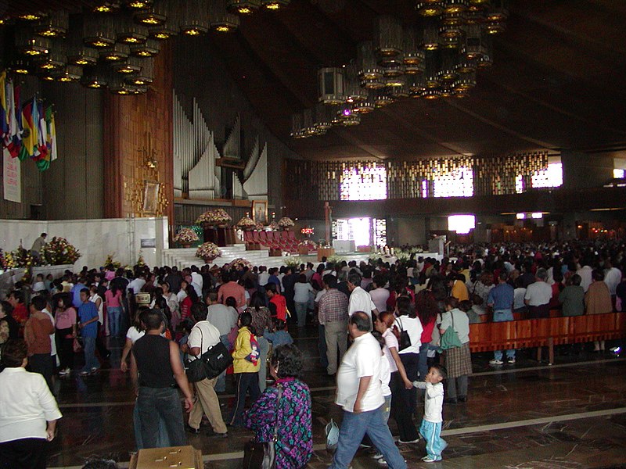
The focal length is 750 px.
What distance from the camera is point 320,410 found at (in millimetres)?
7457

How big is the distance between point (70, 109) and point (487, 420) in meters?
15.3

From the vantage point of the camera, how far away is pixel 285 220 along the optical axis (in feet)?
88.2

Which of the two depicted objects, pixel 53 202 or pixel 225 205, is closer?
pixel 53 202

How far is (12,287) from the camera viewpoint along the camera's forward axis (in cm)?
1221

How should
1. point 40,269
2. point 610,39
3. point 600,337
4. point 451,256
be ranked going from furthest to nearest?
point 451,256
point 610,39
point 40,269
point 600,337

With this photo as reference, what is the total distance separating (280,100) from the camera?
2889 centimetres

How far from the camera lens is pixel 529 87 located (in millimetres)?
23344

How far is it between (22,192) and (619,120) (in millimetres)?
18771

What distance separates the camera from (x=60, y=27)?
42.4ft

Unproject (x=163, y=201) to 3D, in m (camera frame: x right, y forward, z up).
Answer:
(-4.27, 21.50, 0.95)

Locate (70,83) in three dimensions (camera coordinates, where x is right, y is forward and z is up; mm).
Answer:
(-6175, 19172, 3848)

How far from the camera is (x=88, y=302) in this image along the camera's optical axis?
380 inches

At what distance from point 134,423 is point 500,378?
5.03 m

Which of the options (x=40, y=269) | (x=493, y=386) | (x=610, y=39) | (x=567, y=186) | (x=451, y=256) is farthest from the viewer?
(x=567, y=186)

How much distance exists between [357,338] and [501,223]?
2913 cm

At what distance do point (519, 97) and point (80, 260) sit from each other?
14616mm

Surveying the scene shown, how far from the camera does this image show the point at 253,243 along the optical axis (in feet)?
74.6

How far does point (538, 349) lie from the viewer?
32.5ft

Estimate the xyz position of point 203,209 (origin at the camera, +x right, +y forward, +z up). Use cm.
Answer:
(-371, 2564, 84)

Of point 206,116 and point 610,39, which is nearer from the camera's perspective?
point 610,39

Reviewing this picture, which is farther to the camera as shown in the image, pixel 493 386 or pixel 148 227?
pixel 148 227

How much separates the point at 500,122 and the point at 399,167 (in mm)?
6831
